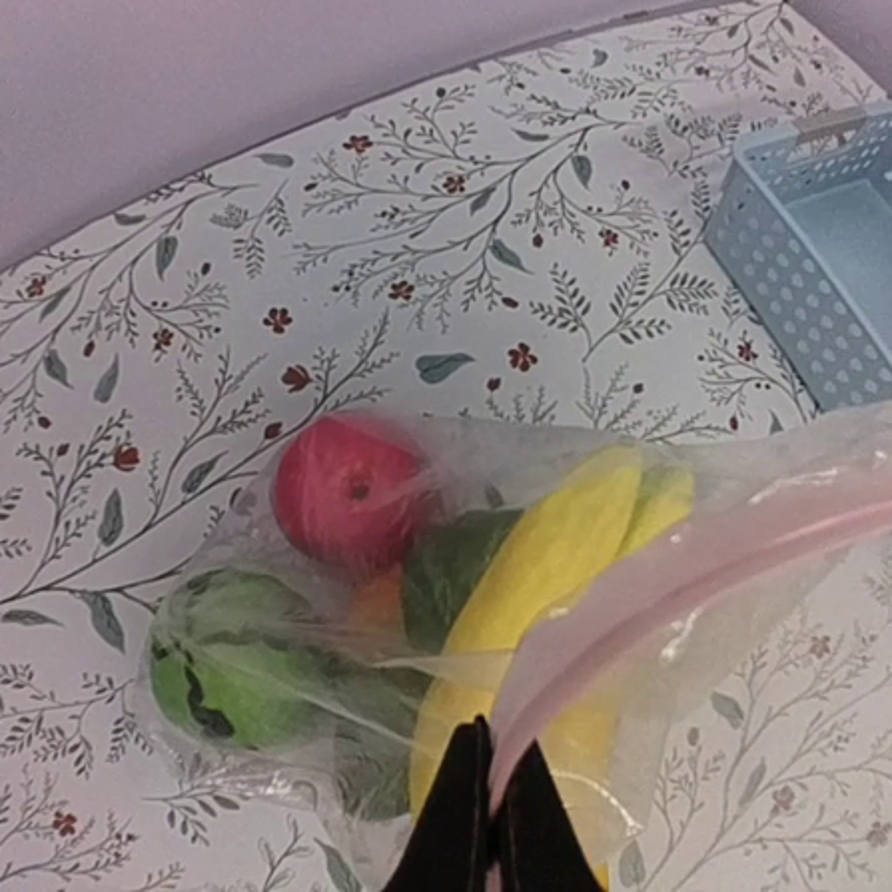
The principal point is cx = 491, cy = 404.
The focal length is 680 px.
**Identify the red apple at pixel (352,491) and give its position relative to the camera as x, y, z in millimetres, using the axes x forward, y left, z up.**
(282, 58, -37)

